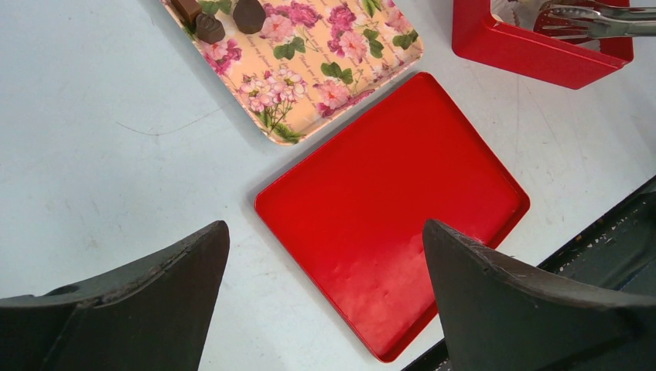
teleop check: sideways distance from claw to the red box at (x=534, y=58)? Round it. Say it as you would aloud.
Right: ten inches

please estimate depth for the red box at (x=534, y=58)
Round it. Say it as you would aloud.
Fifteen inches

